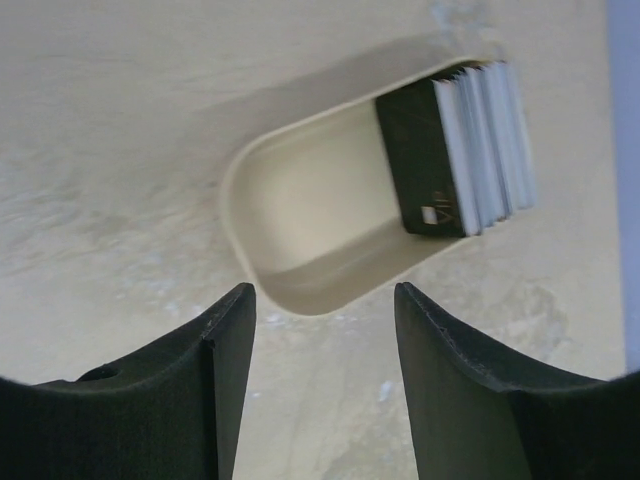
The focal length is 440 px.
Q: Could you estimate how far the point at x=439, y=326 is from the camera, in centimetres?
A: 10.1 cm.
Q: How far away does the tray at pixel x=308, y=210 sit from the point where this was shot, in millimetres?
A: 268 mm.
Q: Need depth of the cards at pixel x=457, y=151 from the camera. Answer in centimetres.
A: 23.3 cm.
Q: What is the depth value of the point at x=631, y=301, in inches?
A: 15.5 in.
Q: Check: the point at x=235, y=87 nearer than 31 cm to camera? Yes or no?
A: Yes.
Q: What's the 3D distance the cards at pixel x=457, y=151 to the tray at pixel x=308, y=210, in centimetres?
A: 9.3 cm.
